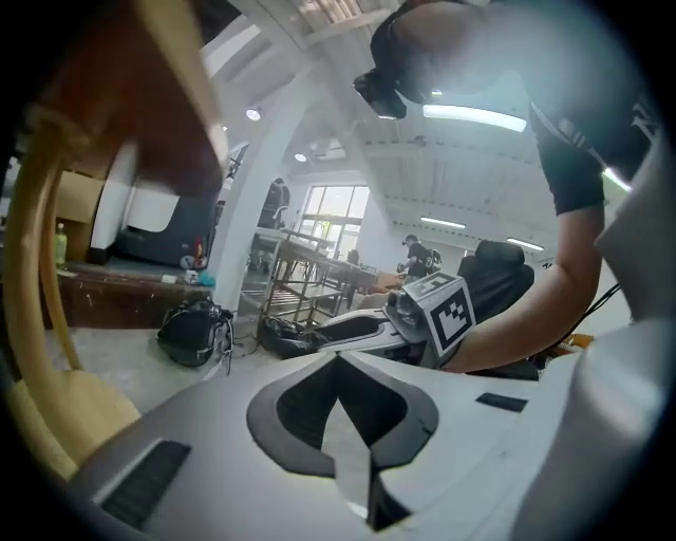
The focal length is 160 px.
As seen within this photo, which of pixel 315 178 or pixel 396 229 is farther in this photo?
pixel 315 178

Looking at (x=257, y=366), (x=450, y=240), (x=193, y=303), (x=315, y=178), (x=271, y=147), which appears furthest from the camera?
(x=315, y=178)

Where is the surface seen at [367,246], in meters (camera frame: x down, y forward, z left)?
(-0.840, 5.358, -0.919)

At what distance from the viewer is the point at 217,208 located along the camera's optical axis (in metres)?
1.278

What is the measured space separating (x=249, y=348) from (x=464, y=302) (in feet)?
3.801

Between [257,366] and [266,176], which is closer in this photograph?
[257,366]

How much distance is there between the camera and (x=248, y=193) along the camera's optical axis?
3.304 feet

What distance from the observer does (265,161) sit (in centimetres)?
103.1

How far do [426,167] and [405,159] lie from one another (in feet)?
1.484

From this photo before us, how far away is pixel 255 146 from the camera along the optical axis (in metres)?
0.996

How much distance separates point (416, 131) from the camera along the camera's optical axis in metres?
1.795

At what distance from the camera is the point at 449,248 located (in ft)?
16.488

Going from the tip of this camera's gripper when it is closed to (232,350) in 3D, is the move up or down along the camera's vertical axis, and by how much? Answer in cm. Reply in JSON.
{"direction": "down", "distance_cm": 43.2}

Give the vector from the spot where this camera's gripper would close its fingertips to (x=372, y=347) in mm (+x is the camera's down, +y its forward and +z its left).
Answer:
(23, 39, -24)

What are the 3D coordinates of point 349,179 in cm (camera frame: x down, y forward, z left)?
(-349.3, 553.6, -33.8)

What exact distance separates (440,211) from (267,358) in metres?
4.830

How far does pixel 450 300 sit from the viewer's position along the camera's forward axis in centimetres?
14.6

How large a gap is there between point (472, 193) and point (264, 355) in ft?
14.416

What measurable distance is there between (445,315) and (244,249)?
4.242 feet

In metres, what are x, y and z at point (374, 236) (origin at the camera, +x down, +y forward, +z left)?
(-1.204, 5.313, -1.172)

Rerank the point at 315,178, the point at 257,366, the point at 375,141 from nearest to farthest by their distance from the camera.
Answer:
the point at 257,366, the point at 375,141, the point at 315,178

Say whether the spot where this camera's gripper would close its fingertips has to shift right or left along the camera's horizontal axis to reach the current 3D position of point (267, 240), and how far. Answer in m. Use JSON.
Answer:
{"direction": "left", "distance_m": 0.555}

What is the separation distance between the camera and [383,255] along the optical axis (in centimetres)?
526.2

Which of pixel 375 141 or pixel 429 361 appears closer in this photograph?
pixel 429 361

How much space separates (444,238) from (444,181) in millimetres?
2834

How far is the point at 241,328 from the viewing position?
1107 millimetres

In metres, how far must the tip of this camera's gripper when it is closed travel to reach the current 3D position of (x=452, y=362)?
0.162
